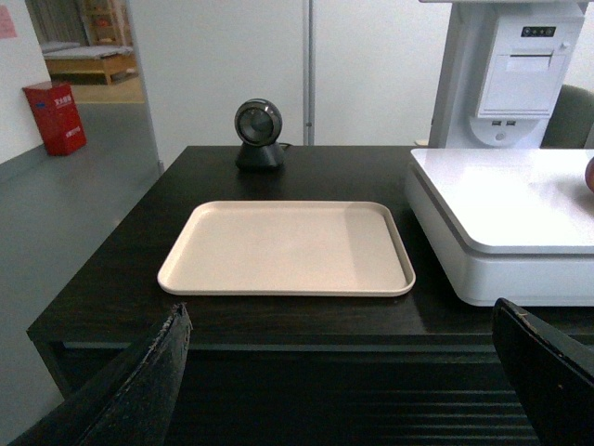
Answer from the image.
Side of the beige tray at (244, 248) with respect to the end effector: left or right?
left
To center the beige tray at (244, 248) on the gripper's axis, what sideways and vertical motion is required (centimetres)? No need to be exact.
left 9 cm, then down 21 cm
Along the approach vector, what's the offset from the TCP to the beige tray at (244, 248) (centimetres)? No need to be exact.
around 36 cm
